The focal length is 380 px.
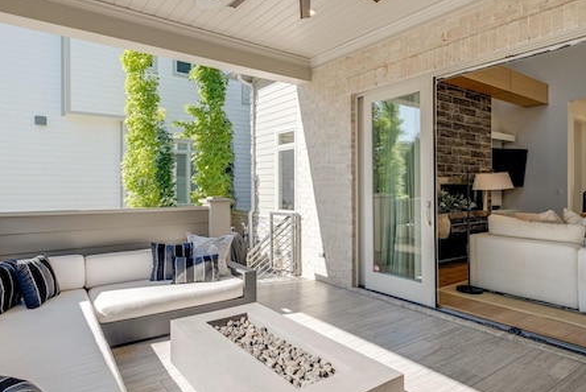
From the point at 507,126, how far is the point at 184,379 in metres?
8.23

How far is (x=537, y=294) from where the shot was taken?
4391 mm

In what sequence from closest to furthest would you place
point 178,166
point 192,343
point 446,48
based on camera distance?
1. point 192,343
2. point 446,48
3. point 178,166

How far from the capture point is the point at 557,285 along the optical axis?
4.23 m

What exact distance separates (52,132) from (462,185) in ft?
24.6

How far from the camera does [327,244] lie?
5346mm

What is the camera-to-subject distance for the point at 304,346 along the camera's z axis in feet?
7.81

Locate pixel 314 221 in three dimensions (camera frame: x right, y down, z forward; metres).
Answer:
(0.30, 0.37, 5.57)

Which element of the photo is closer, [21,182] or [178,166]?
[21,182]

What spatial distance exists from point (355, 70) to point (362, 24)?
2.13 ft

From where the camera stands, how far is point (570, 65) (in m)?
7.57

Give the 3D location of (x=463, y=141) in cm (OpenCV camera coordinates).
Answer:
(296, -95, 673)

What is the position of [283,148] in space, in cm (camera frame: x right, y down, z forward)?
(-20, -86, 678)

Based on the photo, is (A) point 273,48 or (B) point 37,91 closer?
(A) point 273,48

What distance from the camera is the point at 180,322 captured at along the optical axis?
2.75 meters

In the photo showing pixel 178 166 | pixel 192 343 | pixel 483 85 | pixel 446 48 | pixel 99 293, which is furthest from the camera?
pixel 178 166

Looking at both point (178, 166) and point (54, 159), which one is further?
point (178, 166)

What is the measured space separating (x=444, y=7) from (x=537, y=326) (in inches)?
126

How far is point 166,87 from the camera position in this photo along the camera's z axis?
8.16 m

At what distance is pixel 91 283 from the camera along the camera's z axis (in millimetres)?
3573

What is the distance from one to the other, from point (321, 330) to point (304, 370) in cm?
147

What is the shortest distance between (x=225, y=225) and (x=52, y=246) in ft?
6.25

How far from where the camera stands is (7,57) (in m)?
6.24
